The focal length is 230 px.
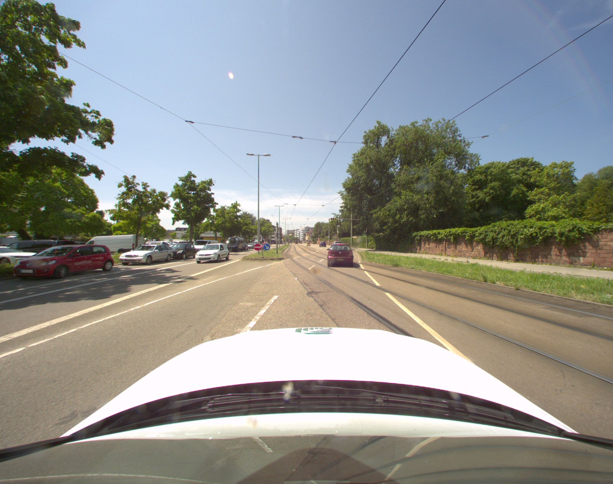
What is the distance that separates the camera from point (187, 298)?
20.2 ft

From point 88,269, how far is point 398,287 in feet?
47.7

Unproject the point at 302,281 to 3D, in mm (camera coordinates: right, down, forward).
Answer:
(-334, 1534, 8802)

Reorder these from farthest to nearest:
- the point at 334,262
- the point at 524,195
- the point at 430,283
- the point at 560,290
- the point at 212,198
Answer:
1. the point at 524,195
2. the point at 212,198
3. the point at 334,262
4. the point at 430,283
5. the point at 560,290

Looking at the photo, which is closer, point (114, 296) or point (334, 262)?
point (114, 296)

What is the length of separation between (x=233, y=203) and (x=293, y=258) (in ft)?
94.7

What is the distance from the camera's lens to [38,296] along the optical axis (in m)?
6.75

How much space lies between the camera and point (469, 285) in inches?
311

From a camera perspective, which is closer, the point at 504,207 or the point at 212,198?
the point at 212,198

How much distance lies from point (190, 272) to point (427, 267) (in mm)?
12027

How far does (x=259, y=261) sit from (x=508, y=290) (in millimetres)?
15155

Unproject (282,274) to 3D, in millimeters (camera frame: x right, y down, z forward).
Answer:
(-1307, 1558, 10718)

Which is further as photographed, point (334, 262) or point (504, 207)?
point (504, 207)

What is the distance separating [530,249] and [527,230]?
4.23 feet

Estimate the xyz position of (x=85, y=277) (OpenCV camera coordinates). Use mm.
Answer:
(-10371, 1682, 10573)

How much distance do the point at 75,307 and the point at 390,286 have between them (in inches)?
331

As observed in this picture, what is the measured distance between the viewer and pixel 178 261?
1922 cm

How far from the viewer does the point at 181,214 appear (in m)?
26.6

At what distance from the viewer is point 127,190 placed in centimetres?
1905

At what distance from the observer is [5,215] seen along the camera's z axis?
2857 cm

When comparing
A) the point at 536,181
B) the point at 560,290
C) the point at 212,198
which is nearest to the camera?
the point at 560,290

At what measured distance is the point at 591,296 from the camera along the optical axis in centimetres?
559

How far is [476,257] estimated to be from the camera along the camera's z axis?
17902 mm
